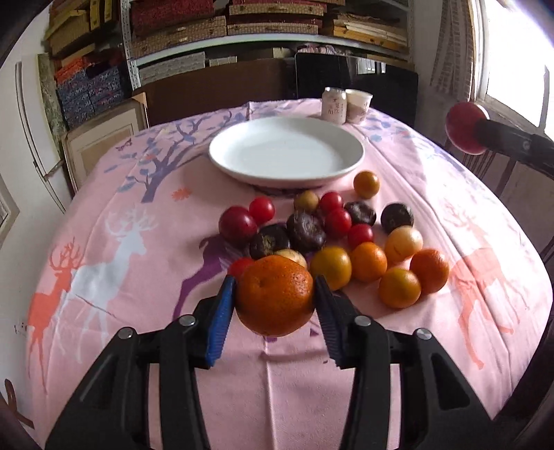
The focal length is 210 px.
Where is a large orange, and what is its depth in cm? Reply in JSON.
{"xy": [276, 288], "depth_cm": 10.3}
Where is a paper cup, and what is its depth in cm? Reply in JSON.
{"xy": [358, 100], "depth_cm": 43.0}
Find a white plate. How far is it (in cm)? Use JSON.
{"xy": [272, 152], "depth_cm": 35.8}
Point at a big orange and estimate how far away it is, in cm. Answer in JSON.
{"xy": [368, 258], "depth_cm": 17.2}
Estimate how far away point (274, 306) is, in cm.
9.9
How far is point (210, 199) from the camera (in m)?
0.279
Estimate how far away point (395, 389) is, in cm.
10.7
